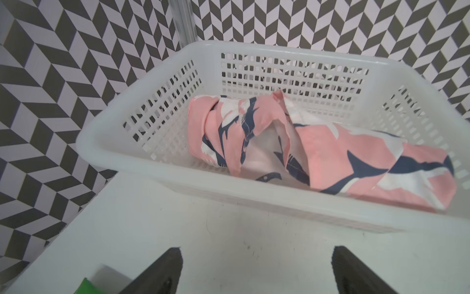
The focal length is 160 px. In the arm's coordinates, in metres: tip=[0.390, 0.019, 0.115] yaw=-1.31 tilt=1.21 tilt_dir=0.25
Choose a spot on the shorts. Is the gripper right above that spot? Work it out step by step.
Shorts: at (318, 157)
Where the gripper would land: (241, 277)
Gap right in the image ≈ 0.068 m
Gap up in the image ≈ 0.070 m
Image right, in the arm's axes = (cos(yaw), sin(yaw)) = (cos(-1.31), sin(-1.31)) = (0.258, -0.966)
Image up, in the arm's axes = (-sin(yaw), cos(yaw)) = (0.966, 0.258)
Move = gap right · image right + gap up · image up = 0.068 · (0.258, -0.966) + 0.070 · (0.966, 0.258) = (0.085, -0.048) m
New position = tip + move = (0.390, 0.019) + (0.085, -0.048) = (0.475, -0.029) m
Distance to move = √(0.085² + (-0.048)²) = 0.098 m
Lined up (within 0.02 m)? 0.098 ≥ 0.02, so no
